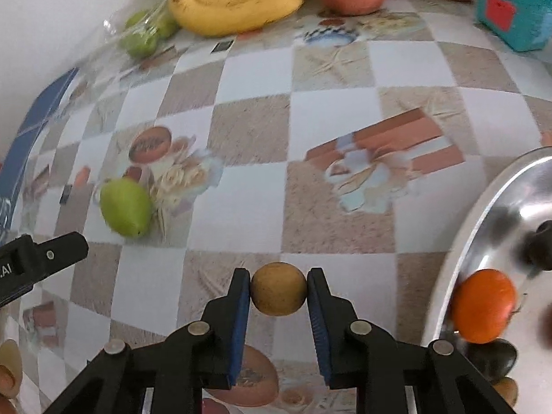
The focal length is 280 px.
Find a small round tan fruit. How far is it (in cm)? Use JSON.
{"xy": [277, 291], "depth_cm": 11.0}
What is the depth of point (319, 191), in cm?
16.6
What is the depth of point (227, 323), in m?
0.082
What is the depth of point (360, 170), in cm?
16.3
